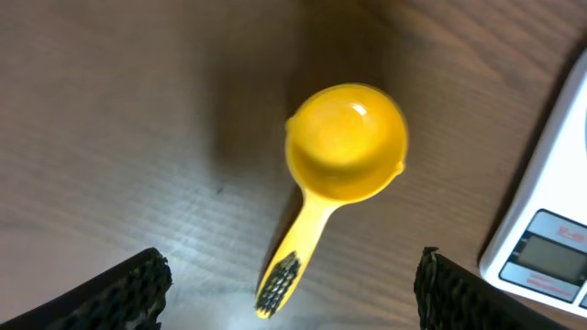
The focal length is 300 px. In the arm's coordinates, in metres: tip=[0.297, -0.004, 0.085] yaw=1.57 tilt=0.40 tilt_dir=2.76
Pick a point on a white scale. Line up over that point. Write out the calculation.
White scale: at (533, 265)
Going straight down, the gripper lands at: (270, 204)
Error right in the image ≈ 0.178 m
Error up in the image ≈ -0.042 m
Image right, in the arm's axes = (cos(yaw), sin(yaw)) = (cos(1.57), sin(1.57)) = (0.001, 1.000)
Image up, in the arm's axes = (-sin(yaw), cos(yaw)) = (-1.000, 0.001)
Move = error right × image right + error up × image up = 0.178 × (0.001, 1.000) + (-0.042) × (-1.000, 0.001) = (0.042, 0.178) m
Goal = tip + move = (0.297, -0.004) + (0.042, 0.178) = (0.339, 0.174) m
Distance to move = √(0.042² + 0.178²) = 0.183 m
Lined up to begin with (within 0.02 m)? 0.183 ≥ 0.02, so no
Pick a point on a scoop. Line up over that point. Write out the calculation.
Scoop: at (347, 129)
Going straight down, the gripper lands at: (270, 204)
Error right in the image ≈ 0.047 m
Error up in the image ≈ 0.048 m
Image right, in the arm's axes = (cos(yaw), sin(yaw)) = (cos(1.57), sin(1.57)) = (0.001, 1.000)
Image up, in the arm's axes = (-sin(yaw), cos(yaw)) = (-1.000, 0.001)
Move = error right × image right + error up × image up = 0.047 × (0.001, 1.000) + 0.048 × (-1.000, 0.001) = (-0.048, 0.047) m
Goal = tip + move = (0.297, -0.004) + (-0.048, 0.047) = (0.249, 0.043) m
Distance to move = √((-0.048)² + 0.047²) = 0.067 m
Lined up to begin with (within 0.02 m)? 0.067 ≥ 0.02, so no
